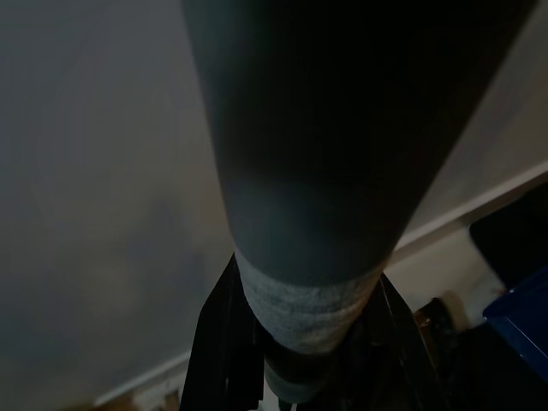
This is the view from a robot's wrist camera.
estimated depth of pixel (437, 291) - 26.4 inches
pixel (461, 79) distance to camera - 1.5 inches
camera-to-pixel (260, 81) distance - 1.6 inches
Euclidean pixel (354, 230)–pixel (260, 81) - 0.9 inches
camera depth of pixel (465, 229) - 26.7 inches
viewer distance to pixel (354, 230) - 1.9 inches
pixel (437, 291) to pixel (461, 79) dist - 28.3 inches
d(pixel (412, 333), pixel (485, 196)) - 25.4 inches
